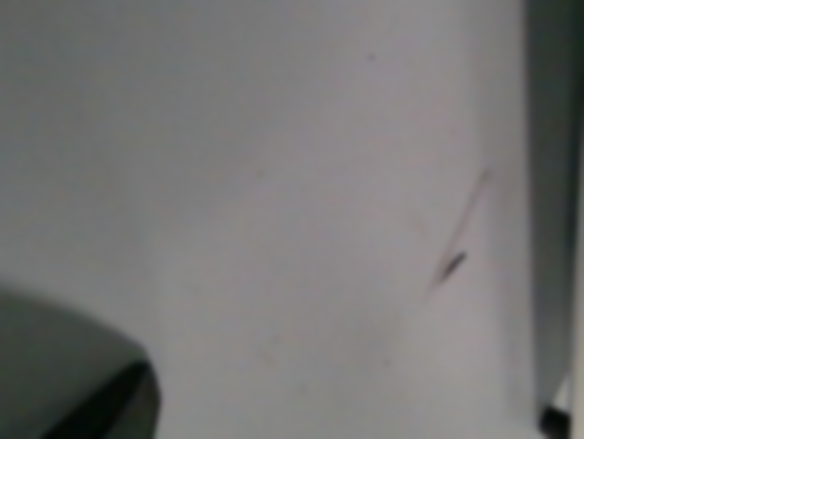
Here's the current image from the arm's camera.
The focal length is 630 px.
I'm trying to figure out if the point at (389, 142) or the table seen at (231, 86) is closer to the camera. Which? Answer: the table seen at (231, 86)
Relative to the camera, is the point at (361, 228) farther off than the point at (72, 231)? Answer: yep
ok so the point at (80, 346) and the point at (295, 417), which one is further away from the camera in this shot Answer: the point at (295, 417)
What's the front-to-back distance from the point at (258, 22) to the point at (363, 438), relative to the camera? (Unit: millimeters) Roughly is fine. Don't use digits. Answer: sixty-eight millimetres
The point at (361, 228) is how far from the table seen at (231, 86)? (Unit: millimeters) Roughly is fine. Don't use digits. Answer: forty-nine millimetres
